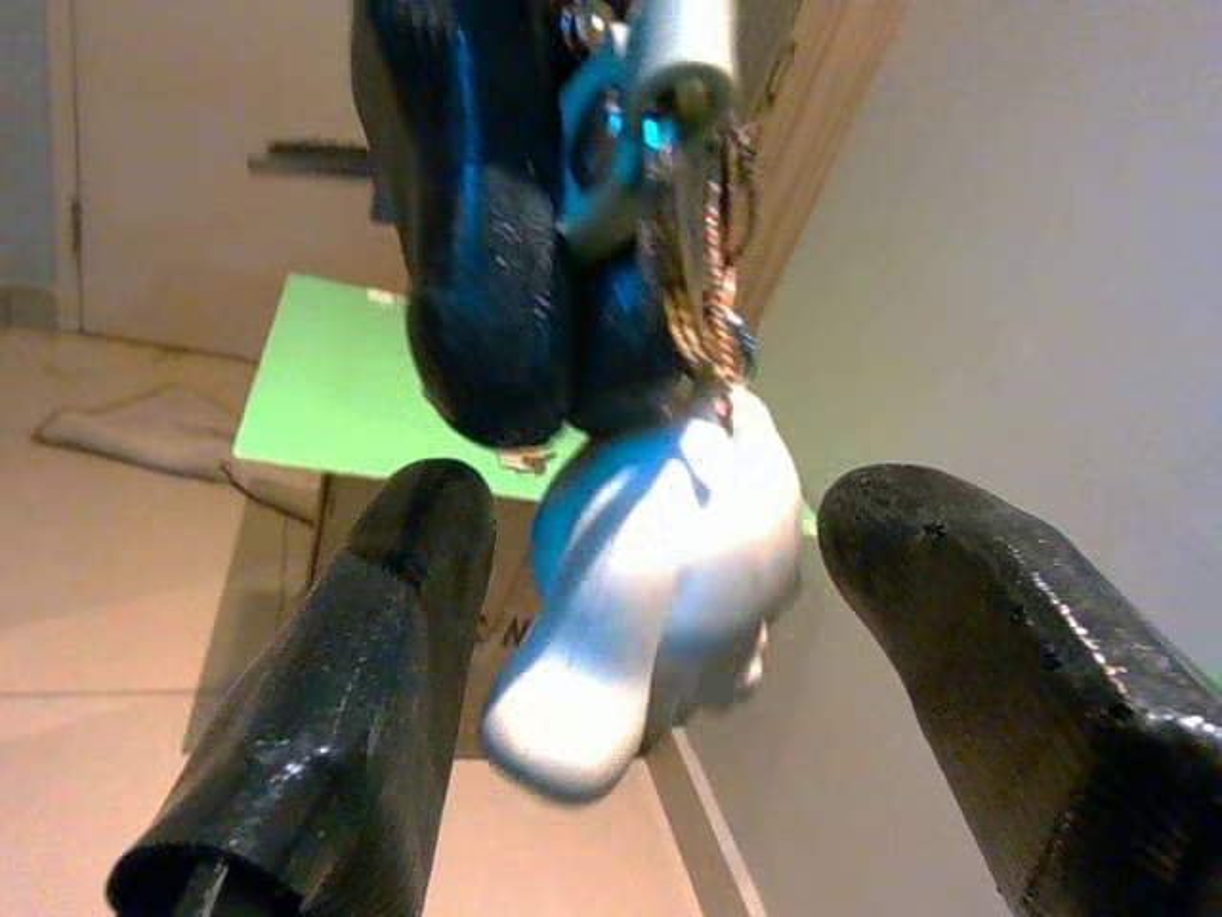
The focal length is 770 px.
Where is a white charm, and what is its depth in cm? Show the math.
Location: (650, 575)
Opposite edges: (605, 793), (704, 410)
Size in the image = sqrt((704 - 605)^2 + (793 - 410)^2) = 396 px
True size: about 4.4 cm
Distance = focal length * true size / size in the image = 770 * 4.4 / 396 = 8.6 cm
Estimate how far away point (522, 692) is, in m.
0.076
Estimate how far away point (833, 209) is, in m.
0.908
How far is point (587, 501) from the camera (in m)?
0.089
